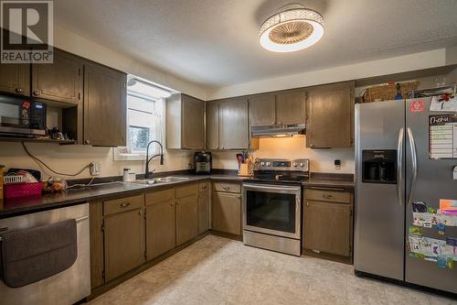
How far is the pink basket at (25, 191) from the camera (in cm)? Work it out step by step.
Endpoints: (4, 191), (42, 188)
True size ≈ 31.3 cm
Apparent size = √((42 − 4)² + (191 − 188)²) = 38 px
Focal length ≈ 210 px
Distance from the camera = focal length × true size ÷ apparent size = 210 × 31.3 ÷ 38 = 173.0 cm
